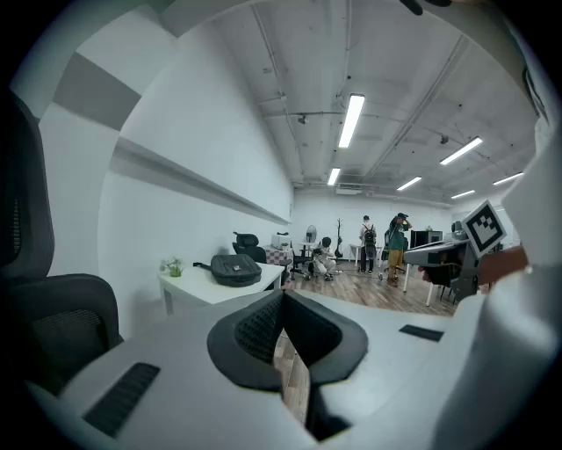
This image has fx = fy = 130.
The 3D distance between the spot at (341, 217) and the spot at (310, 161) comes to 2.57 m.
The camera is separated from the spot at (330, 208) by 5.18 m.
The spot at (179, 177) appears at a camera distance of 0.88 m.
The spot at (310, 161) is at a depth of 3.79 m.
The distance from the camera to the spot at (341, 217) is 5.04 m.
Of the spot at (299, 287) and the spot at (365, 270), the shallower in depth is the spot at (299, 287).
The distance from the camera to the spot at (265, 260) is 1.41 m.
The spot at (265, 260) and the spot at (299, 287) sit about 1.45 m from each other.
